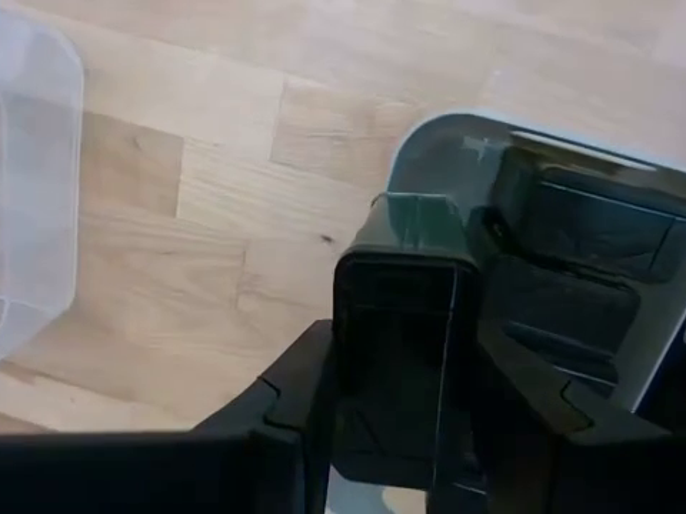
> Find out if the point at [678, 144] is farther than 420 mm from the camera
no
> Say the depth of the point at [286, 29]. In millimetres, please.
239 mm
> From the point at [220, 120], how far is the point at [223, 329]? In millimetres, please.
127 mm
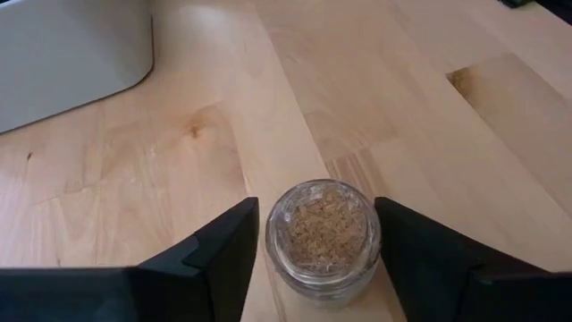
> Find out if the point at [374, 101] is farther than 400 mm from the camera
no
> Say the depth of the point at [264, 139]. In millimetres, please.
160 mm
> From the point at [517, 276], how far is the point at [418, 265]? In millimetres, please.
28 mm
